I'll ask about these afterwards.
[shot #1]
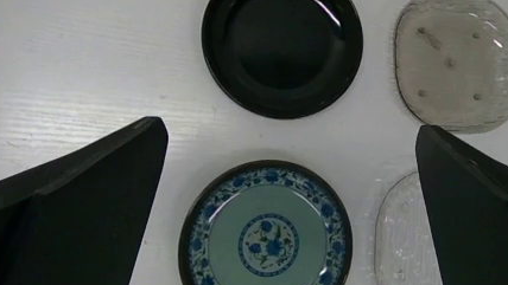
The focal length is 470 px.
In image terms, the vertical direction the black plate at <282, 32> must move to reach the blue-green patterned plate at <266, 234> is down.
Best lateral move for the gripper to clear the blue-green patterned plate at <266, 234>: right.
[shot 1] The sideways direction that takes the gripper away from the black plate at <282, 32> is right.
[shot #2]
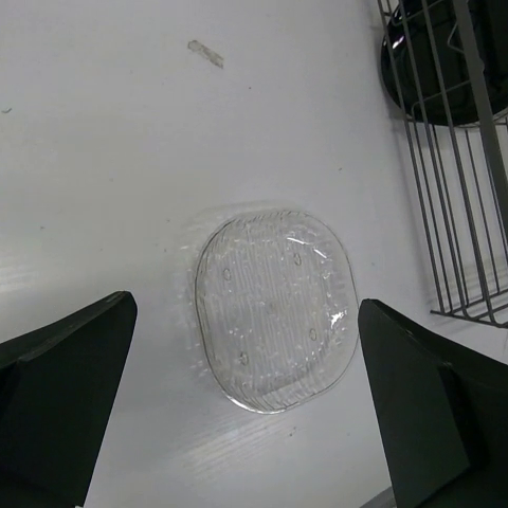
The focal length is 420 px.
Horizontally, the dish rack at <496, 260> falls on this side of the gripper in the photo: right
